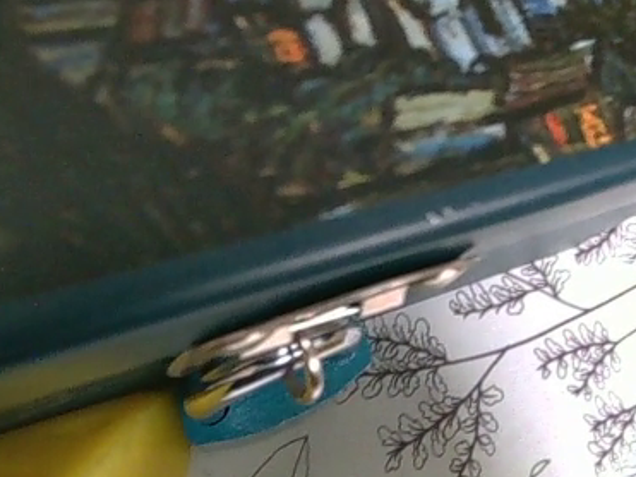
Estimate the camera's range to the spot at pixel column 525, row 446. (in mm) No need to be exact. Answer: 119 millimetres.
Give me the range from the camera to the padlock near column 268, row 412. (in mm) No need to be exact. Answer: 94 millimetres.
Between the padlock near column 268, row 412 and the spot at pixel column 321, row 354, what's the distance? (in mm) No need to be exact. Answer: 17 millimetres.
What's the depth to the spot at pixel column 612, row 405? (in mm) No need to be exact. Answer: 126 millimetres.
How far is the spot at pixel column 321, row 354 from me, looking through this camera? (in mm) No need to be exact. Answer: 82 millimetres.
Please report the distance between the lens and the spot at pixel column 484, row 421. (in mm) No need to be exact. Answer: 118 millimetres.
